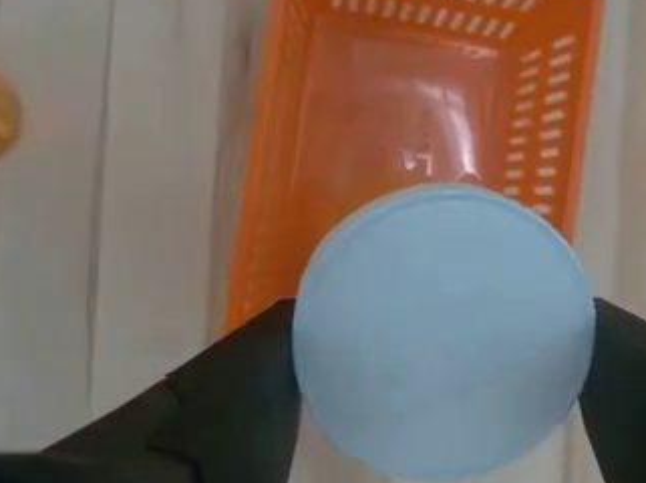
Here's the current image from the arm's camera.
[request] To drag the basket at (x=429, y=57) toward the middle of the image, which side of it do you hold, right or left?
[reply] left
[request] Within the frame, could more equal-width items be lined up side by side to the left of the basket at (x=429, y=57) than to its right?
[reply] yes
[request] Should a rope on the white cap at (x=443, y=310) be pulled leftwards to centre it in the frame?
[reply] yes
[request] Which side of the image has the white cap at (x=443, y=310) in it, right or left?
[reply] right
